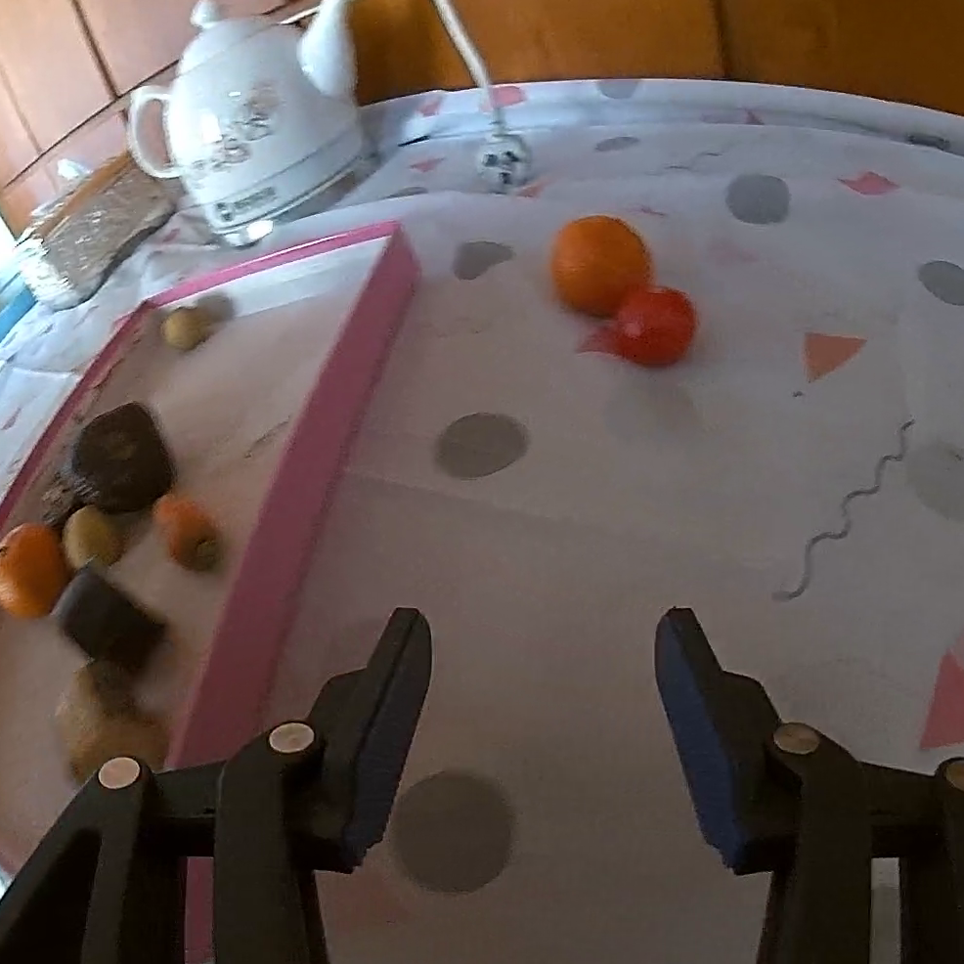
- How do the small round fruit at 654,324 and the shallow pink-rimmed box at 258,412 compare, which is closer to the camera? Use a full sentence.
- Checking the small round fruit at 654,324 against the shallow pink-rimmed box at 258,412, the one with less depth is the small round fruit.
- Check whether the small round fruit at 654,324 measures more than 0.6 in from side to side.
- yep
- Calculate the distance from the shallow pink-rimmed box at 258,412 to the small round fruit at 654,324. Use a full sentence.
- The 3D distance between the shallow pink-rimmed box at 258,412 and the small round fruit at 654,324 comes to 165 mm.
